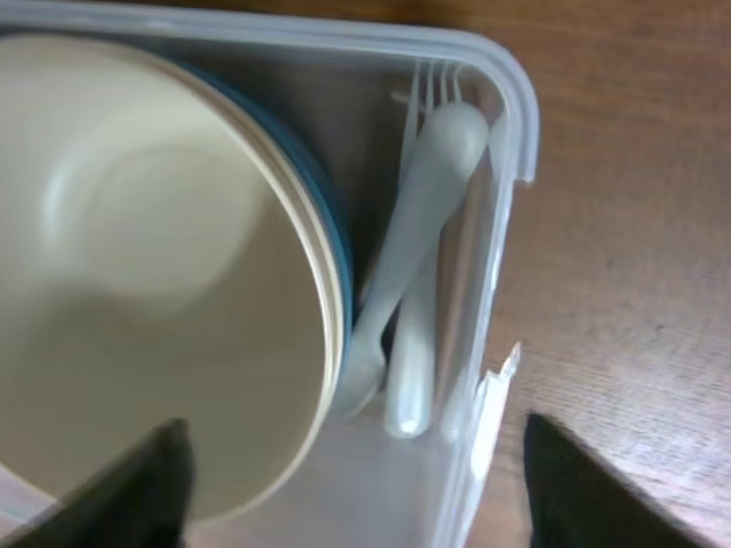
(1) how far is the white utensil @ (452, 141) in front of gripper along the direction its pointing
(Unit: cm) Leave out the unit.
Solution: 11.2
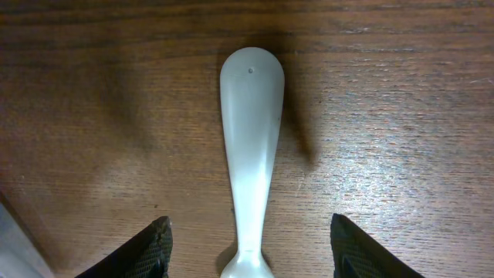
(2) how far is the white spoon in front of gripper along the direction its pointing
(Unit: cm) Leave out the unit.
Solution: 1.2
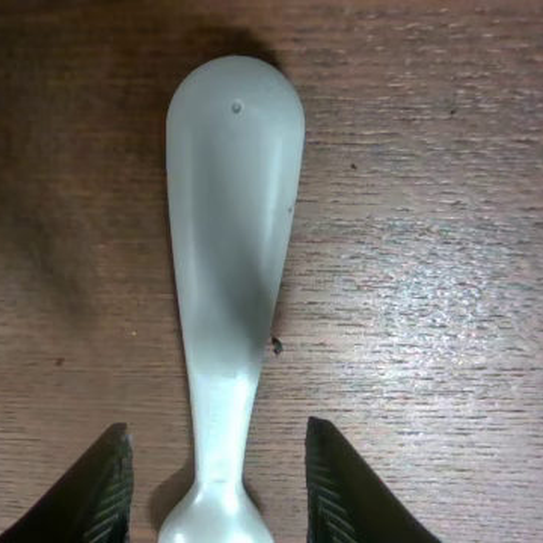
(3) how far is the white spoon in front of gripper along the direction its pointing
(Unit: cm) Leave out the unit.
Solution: 0.7
